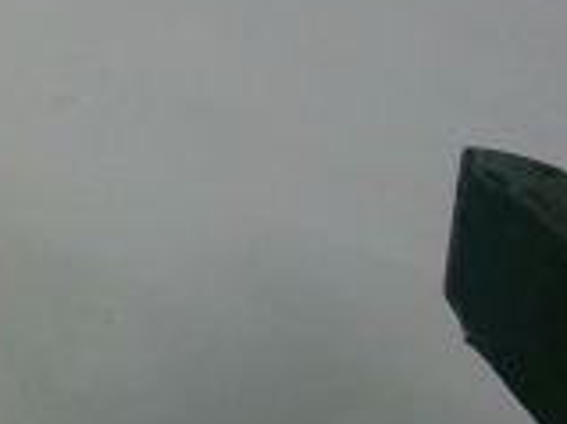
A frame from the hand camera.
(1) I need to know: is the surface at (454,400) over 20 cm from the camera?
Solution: No
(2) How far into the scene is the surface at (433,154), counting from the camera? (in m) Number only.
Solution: 0.198
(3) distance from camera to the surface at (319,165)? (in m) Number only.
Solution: 0.190
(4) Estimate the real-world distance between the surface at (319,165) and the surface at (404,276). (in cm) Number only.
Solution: 3.3
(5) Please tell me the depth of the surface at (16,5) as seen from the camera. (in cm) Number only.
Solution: 20.4
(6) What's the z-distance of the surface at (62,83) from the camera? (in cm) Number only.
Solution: 19.1
